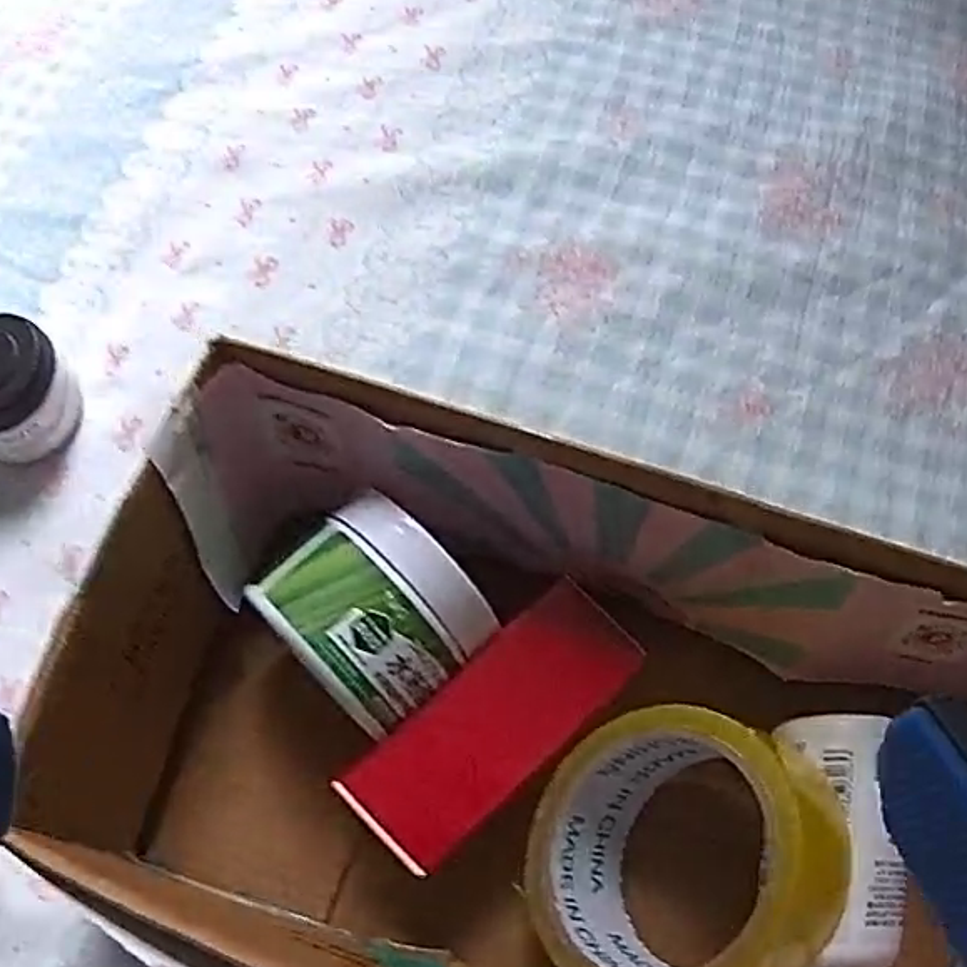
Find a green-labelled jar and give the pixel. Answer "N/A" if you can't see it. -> (381,600)
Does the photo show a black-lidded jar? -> yes
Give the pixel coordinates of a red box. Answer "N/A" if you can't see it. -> (490,717)
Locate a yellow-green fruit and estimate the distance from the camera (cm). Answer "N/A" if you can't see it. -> N/A
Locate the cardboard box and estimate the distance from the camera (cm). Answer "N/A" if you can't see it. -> (106,658), 30.2 centimetres
